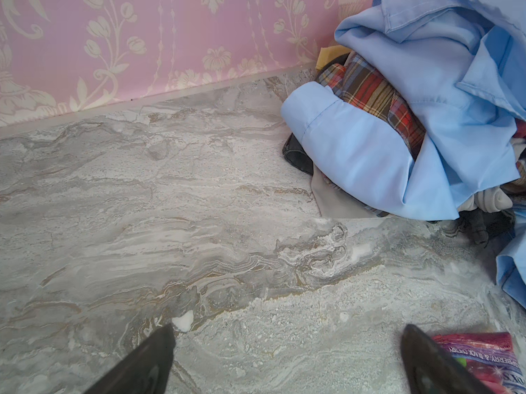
Pulling the plaid cloth at [372, 90] toward the side edge of the photo it's farthest from: right or left?
A. right
B. left
B
Pushing the purple candy bag at [476, 360] from its left side in the image, would it travel toward the middle or the edge of the photo?
A. the middle
B. the edge
B
